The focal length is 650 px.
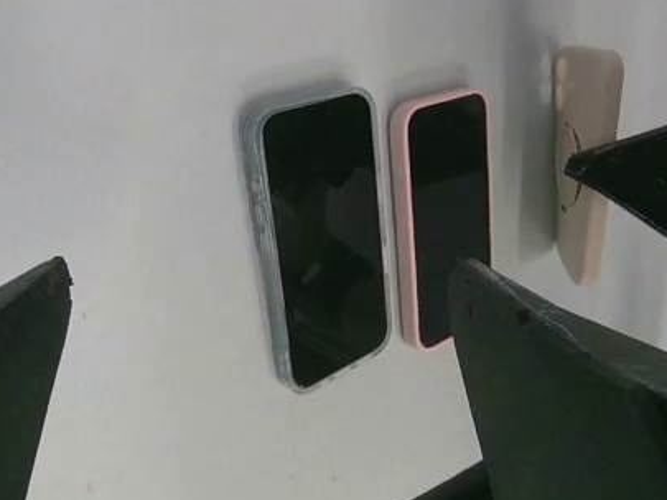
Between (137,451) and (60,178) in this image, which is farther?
(137,451)

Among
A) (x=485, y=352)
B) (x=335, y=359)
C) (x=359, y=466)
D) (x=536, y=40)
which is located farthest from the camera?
(x=536, y=40)

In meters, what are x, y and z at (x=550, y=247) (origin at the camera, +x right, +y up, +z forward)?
(0.159, 0.003, 0.494)

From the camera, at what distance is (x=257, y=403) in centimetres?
33.1

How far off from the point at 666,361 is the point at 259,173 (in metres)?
0.217

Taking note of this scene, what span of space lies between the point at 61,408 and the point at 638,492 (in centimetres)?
23.3

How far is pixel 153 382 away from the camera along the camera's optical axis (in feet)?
0.940

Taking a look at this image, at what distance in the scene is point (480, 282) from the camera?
13.3 centimetres

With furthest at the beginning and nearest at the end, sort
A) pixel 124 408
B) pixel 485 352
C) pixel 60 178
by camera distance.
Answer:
pixel 124 408
pixel 60 178
pixel 485 352

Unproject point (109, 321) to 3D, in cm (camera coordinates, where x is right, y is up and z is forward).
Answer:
(-9.4, -3.0, 26.5)

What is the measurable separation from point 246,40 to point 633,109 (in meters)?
0.381

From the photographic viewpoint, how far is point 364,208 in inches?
13.42

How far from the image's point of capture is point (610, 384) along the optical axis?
86 millimetres

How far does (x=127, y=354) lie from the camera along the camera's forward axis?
0.900ft

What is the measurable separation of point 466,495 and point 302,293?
0.252 m

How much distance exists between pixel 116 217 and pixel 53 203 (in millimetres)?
27

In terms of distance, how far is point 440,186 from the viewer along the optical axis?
1.234 feet

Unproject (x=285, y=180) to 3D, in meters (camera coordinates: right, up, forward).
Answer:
(-0.023, 0.033, 0.302)

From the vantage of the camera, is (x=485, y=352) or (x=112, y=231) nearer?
(x=485, y=352)

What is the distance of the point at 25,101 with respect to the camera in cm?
22.2

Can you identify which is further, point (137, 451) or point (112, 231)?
point (137, 451)

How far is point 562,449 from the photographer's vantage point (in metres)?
0.100

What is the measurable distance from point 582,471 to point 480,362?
0.041 m
